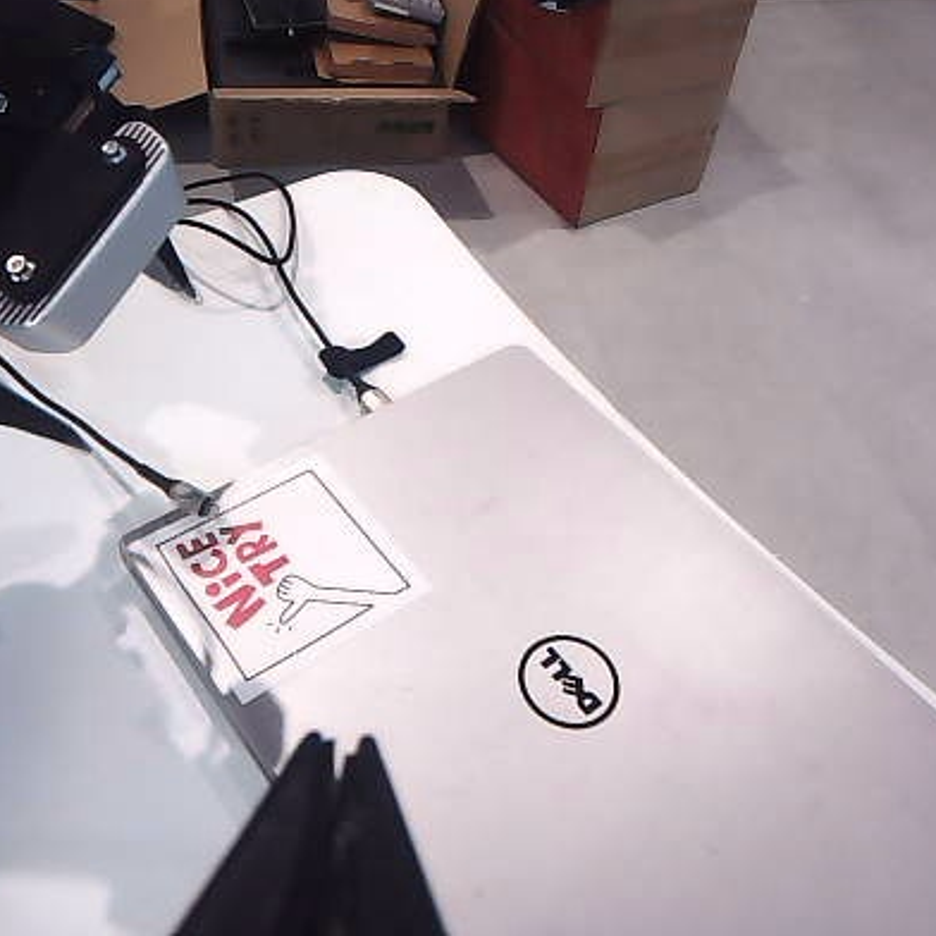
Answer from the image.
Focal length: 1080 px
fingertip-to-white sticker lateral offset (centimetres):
left: 6.4
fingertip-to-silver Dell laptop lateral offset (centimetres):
right: 7.7
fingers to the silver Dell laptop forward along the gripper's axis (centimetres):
21.8
